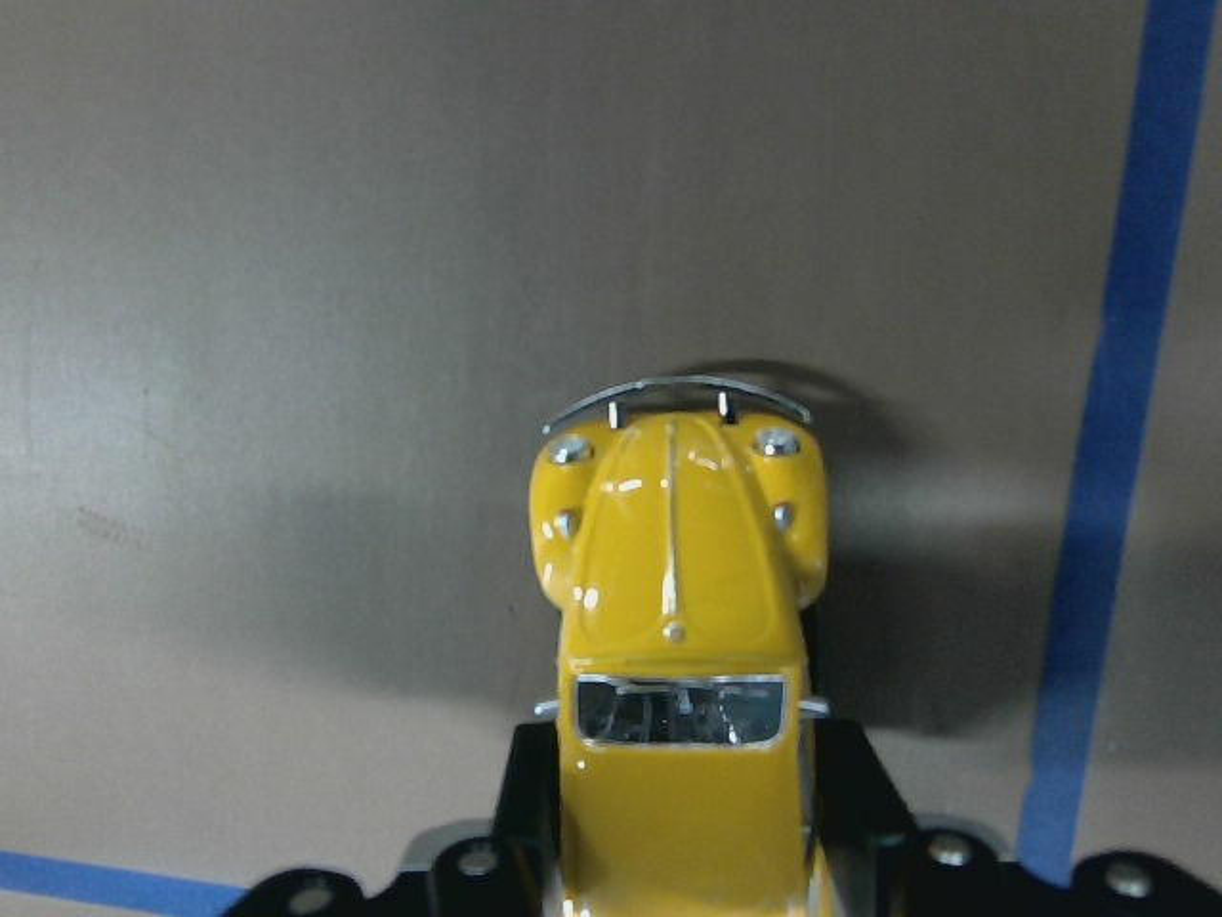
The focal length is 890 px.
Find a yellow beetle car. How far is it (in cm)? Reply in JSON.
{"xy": [676, 511], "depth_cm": 13.1}
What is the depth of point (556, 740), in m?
0.134
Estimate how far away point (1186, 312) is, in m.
0.146
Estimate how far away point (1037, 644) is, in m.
0.159
